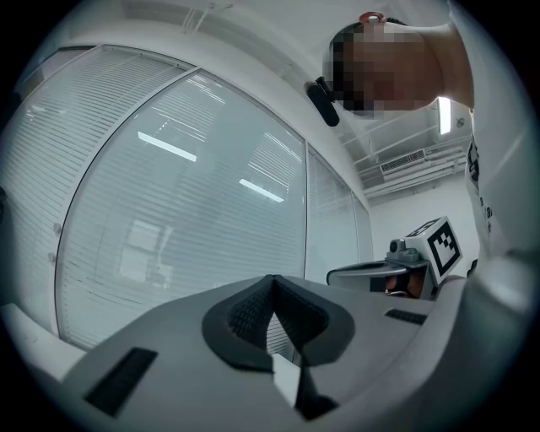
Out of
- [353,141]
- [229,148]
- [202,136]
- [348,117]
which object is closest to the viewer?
[202,136]

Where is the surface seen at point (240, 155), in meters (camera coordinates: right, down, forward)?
(-0.152, -0.285, 0.580)

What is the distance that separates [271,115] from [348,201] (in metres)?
1.248

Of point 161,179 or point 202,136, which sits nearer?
point 161,179

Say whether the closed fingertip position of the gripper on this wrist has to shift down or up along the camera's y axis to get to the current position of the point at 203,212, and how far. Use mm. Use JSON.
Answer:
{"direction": "up", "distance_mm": 60}

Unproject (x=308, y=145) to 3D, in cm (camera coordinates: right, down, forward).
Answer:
(34.0, -62.8, 106.2)

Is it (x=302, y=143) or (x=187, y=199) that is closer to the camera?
(x=187, y=199)

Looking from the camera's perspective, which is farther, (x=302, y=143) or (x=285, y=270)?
(x=302, y=143)

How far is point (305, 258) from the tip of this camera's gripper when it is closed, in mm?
650

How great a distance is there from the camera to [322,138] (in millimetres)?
1367

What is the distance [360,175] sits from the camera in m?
2.305

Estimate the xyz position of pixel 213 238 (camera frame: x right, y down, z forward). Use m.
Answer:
(-0.207, 0.088, 0.434)

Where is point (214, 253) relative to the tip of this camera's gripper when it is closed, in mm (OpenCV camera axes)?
(-210, 88, 314)

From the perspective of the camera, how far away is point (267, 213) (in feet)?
1.991

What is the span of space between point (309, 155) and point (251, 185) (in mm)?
720

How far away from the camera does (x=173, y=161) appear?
1.259 feet

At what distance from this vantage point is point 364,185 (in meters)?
2.325

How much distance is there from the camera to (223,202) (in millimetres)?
485

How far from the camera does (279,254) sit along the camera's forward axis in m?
0.600

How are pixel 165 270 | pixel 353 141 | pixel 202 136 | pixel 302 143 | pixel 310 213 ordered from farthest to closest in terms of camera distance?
1. pixel 353 141
2. pixel 302 143
3. pixel 310 213
4. pixel 202 136
5. pixel 165 270

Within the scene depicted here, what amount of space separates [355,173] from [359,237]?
1.333 metres

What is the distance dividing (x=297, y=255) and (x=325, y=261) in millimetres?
294

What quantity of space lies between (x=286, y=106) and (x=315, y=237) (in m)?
1.208

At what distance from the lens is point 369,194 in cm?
213.2

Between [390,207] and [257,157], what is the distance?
274.3 cm

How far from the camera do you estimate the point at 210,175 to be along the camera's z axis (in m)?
0.470

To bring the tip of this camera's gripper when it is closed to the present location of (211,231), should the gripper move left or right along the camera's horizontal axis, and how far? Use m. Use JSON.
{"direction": "left", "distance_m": 0.224}
